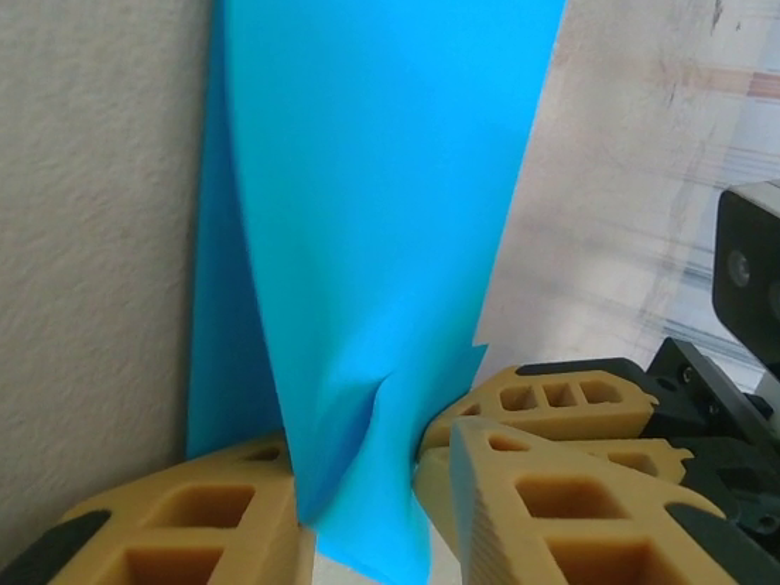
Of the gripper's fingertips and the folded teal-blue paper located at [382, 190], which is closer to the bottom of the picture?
the gripper's fingertips
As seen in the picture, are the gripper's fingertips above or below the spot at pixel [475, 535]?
above
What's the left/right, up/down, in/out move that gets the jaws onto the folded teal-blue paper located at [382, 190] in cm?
0.0 cm right, 3.6 cm up, 2.6 cm forward
